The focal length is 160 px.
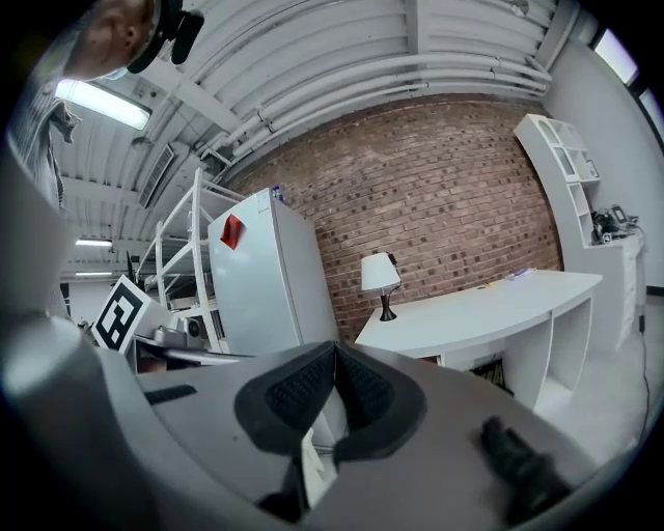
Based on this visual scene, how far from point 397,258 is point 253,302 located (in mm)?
961

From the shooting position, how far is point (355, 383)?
3.21 inches

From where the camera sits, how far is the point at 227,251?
743 mm

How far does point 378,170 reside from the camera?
1.134 meters

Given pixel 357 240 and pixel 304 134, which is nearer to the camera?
pixel 357 240

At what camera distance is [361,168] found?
3.846 feet

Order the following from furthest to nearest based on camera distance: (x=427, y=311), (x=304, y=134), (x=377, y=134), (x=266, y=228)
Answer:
(x=304, y=134)
(x=377, y=134)
(x=427, y=311)
(x=266, y=228)

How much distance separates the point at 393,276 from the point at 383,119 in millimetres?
1436

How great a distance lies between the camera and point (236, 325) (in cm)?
72.9

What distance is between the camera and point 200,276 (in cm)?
77.2

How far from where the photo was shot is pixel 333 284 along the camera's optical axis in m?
1.231

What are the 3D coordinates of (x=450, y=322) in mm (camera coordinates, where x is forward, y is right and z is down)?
(557, 486, 251)

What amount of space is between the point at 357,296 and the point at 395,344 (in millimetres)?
649

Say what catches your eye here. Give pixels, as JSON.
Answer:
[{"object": "desk", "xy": [488, 306]}]

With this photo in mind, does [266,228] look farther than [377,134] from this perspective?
No

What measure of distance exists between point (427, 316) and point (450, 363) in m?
0.503

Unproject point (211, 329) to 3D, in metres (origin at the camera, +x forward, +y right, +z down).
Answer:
(0.746, -0.747, 0.395)

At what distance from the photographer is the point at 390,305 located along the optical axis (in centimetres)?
110.3
